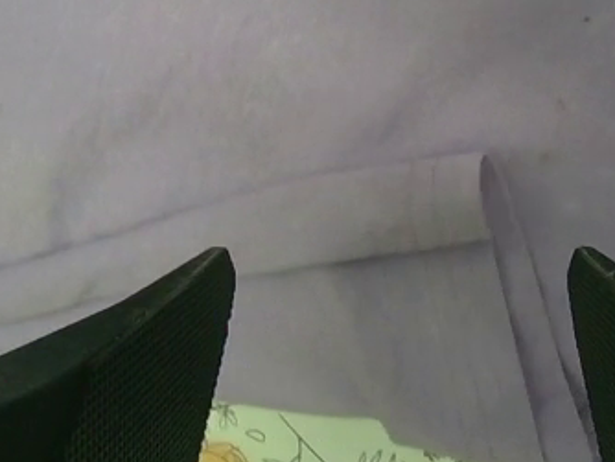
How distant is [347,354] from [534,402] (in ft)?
0.197

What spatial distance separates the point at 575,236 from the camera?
19.4cm

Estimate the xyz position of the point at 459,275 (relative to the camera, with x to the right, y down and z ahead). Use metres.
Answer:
(0.045, 0.013, 0.210)

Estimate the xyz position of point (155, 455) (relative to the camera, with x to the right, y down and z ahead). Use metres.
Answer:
(-0.022, 0.032, 0.112)

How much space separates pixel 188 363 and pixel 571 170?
0.379 ft

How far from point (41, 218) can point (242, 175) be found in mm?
80

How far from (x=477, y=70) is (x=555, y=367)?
90 mm

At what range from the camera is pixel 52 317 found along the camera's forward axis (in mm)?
275

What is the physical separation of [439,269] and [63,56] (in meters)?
0.134

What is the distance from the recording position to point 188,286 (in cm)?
12.5

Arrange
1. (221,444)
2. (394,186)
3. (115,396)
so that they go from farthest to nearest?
(221,444) > (394,186) > (115,396)

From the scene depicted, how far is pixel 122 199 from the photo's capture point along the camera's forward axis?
24.6 cm

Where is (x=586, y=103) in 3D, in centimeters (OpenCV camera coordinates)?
(7.3, -3.3, 17.9)

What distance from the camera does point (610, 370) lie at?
11.8 centimetres

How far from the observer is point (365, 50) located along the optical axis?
19.6 centimetres

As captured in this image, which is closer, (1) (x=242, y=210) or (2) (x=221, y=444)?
(1) (x=242, y=210)

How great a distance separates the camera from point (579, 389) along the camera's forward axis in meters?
0.210

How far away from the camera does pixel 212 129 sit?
22.4cm

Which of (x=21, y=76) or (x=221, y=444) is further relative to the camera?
(x=221, y=444)

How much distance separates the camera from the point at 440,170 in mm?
200

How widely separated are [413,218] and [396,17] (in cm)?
5.7

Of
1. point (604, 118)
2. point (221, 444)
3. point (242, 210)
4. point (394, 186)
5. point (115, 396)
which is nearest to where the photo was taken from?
point (115, 396)

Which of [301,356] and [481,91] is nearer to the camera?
[481,91]
